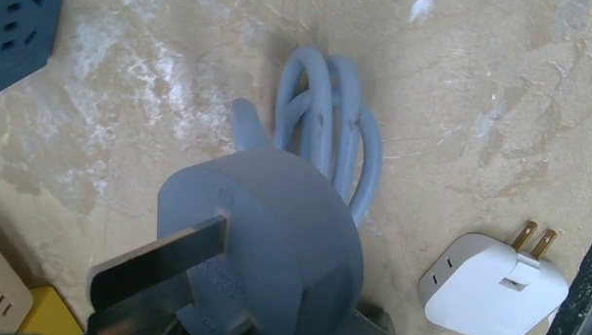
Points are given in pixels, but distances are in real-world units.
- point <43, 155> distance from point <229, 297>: 156 millimeters
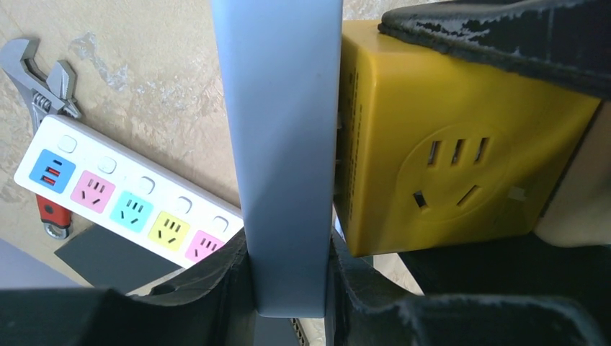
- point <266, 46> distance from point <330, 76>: 15 millimeters
